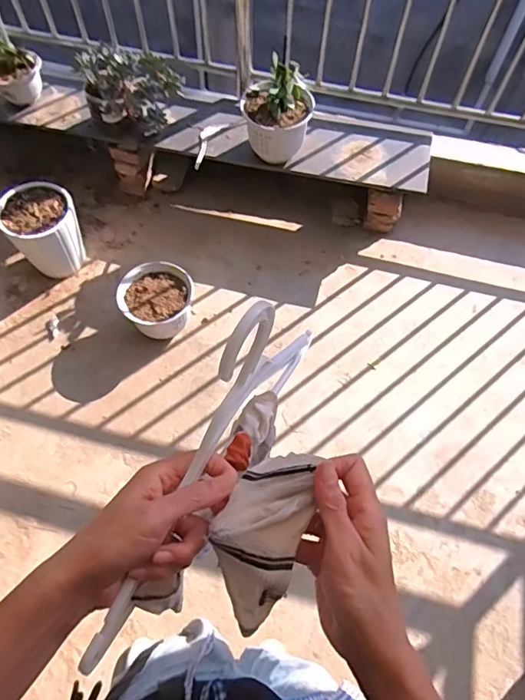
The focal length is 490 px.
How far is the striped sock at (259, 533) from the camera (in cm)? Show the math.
Edge pixels: (309, 454), (244, 637)
Actual size ≈ 14.1 cm
Size in the image = sqrt((309 - 244)^2 + (637 - 454)^2) = 194 px
Distance = focal length * actual size / size in the image = 490 * 14.1 / 194 = 35.6 cm
